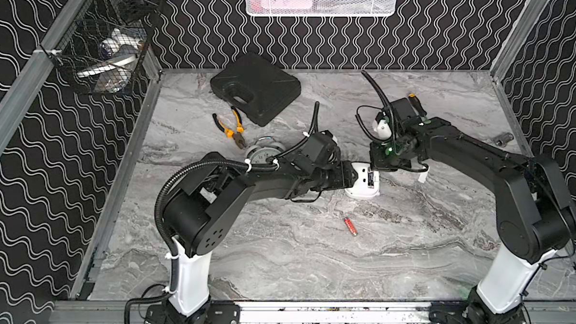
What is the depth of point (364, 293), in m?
0.803
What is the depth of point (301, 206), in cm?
93.2
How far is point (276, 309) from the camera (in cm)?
79.0
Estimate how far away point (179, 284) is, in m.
0.592
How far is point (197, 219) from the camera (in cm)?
50.4
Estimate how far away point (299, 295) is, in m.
0.800
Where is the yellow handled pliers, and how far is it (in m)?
(237, 136), 1.055 m
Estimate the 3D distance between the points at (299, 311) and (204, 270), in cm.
29.5
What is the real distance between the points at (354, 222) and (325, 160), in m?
0.222
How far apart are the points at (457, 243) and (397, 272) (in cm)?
17.0
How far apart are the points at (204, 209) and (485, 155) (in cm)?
43.6
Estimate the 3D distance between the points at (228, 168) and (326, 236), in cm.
42.3
